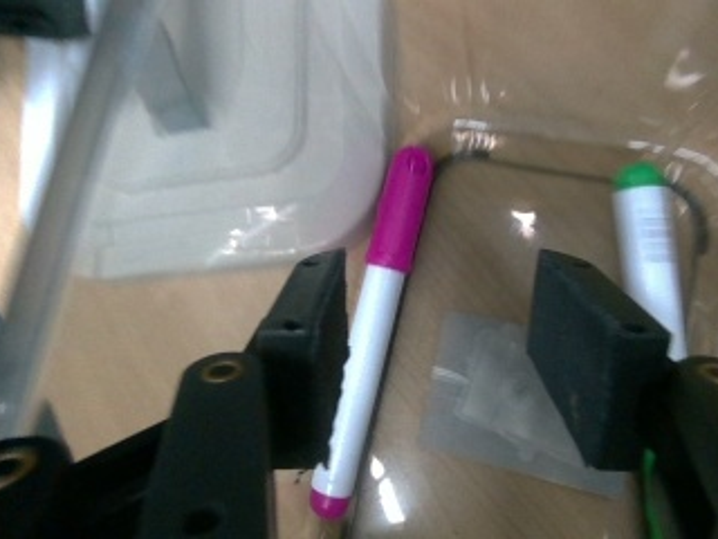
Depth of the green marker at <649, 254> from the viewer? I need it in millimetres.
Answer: 161 millimetres
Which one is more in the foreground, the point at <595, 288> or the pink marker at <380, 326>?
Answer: The point at <595, 288>
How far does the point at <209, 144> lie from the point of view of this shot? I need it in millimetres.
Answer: 211 millimetres
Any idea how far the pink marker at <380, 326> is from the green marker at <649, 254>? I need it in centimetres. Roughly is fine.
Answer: 10 centimetres
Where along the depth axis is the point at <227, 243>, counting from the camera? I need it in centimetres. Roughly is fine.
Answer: 21 centimetres
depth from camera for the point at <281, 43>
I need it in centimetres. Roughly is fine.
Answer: 21 centimetres
